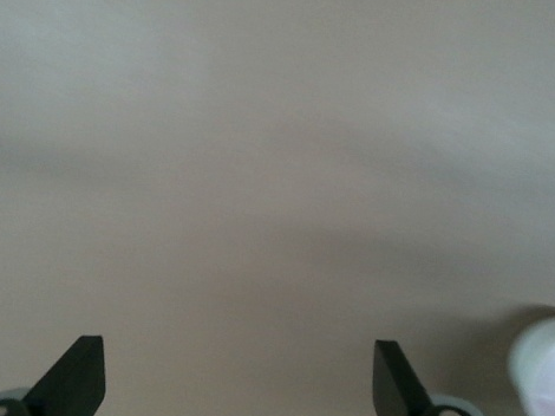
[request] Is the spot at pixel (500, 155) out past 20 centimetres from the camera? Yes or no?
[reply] yes
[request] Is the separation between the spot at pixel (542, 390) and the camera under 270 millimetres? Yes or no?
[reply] no
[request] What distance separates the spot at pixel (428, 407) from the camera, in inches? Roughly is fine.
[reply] 5 inches
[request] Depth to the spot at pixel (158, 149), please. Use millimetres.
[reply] 414 millimetres
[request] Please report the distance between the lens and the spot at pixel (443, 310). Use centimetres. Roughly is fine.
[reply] 46 centimetres
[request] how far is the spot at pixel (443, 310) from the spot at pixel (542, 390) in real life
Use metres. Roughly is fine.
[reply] 0.13 metres
